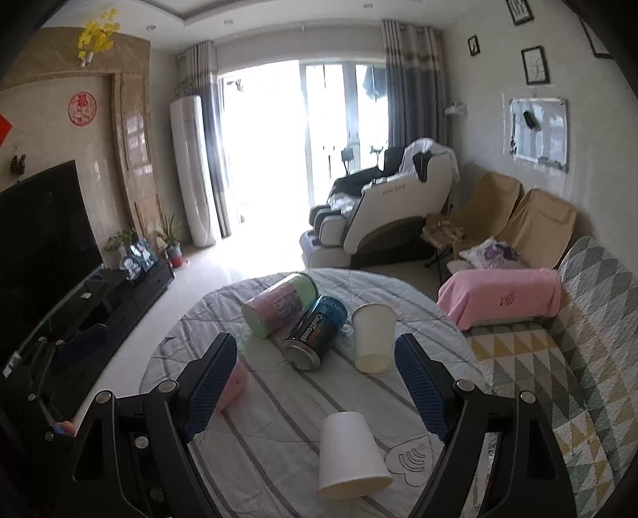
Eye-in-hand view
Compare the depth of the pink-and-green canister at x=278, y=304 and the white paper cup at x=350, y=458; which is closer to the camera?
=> The white paper cup.
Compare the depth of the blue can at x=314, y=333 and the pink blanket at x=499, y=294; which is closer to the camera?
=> The blue can.
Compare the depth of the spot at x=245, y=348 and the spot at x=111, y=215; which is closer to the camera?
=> The spot at x=245, y=348.
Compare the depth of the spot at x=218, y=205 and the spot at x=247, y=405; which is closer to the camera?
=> The spot at x=247, y=405.
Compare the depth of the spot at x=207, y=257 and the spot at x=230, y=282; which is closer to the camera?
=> The spot at x=230, y=282.
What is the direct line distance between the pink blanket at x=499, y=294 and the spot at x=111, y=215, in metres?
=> Roughly 2.562 m in a straight line.
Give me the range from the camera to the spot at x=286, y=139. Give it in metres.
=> Its depth is about 2.790 m.
